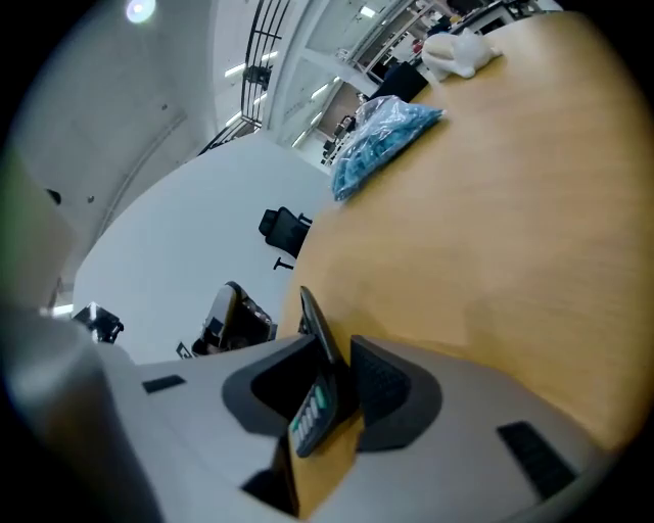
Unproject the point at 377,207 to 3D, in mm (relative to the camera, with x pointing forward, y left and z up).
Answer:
(195, -63, 70)

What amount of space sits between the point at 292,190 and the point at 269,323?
7.500 feet

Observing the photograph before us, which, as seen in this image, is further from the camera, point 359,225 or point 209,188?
point 209,188

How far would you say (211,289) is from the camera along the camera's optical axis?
1418 millimetres

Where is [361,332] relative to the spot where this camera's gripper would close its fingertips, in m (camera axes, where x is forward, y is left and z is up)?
(0.017, -0.033, -0.009)

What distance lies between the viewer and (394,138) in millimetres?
182

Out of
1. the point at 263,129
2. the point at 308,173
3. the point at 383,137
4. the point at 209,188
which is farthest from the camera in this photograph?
the point at 263,129

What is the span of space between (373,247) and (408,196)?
0.067 metres

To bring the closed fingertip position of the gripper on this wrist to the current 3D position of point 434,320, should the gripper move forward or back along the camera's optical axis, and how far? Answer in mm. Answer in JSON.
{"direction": "back", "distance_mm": 31}

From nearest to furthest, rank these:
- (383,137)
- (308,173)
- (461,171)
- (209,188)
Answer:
(461,171) → (383,137) → (209,188) → (308,173)

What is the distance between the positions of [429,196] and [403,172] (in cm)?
8.1

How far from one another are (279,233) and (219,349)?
1.783 m

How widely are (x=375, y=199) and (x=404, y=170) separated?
0.057 metres

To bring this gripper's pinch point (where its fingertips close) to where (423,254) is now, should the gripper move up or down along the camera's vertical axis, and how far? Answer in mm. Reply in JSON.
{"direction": "up", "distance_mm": 57}

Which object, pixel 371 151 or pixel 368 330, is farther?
pixel 371 151

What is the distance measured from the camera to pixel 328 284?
0.723ft

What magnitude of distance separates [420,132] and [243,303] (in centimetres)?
35.8

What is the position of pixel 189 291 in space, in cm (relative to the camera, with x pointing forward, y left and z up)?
(128.6, 149.1, -33.5)

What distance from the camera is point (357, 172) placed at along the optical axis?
0.250m

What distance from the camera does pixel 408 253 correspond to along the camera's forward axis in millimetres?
117

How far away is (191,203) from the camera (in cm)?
145.6

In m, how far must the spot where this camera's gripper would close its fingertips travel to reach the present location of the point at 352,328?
0.041

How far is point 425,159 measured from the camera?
0.142 meters

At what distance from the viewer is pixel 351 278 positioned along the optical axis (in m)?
0.176

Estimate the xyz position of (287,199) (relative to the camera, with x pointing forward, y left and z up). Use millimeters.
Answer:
(2092, 613, 868)

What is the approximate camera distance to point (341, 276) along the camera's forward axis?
0.649ft

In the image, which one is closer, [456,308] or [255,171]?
[456,308]
